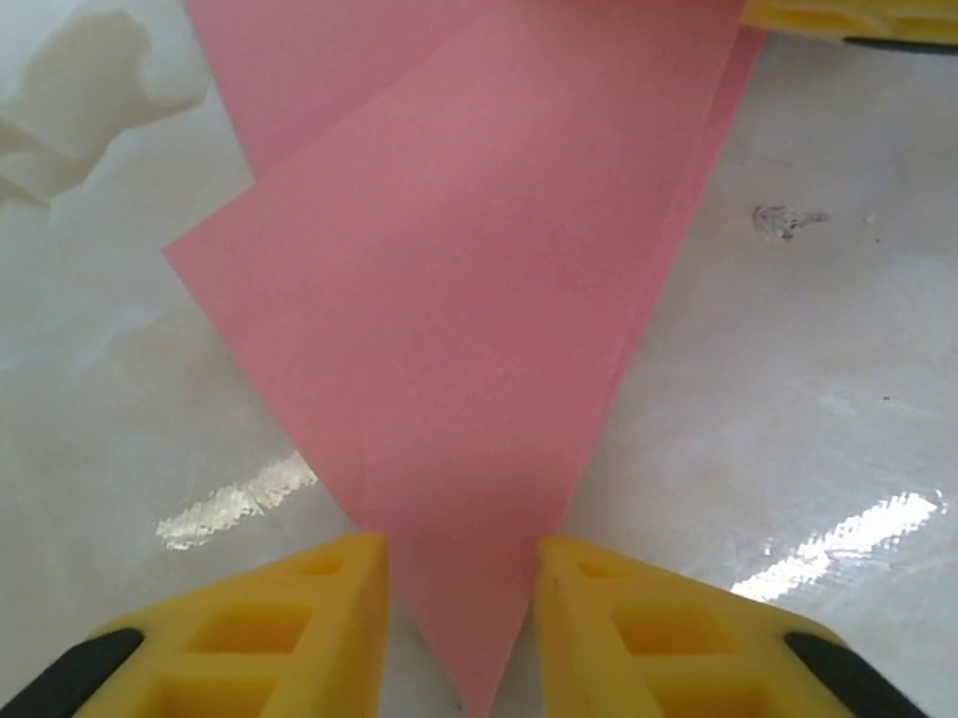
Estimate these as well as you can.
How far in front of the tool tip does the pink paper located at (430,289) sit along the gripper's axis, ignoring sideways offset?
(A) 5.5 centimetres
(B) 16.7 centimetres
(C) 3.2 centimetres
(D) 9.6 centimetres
(C)
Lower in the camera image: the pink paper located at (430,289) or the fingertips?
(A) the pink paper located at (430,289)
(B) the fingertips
(B)
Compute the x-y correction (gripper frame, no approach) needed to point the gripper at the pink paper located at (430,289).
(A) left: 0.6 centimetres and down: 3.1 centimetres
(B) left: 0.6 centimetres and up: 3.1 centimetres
(B)
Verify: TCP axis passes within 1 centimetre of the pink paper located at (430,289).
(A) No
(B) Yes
(A)
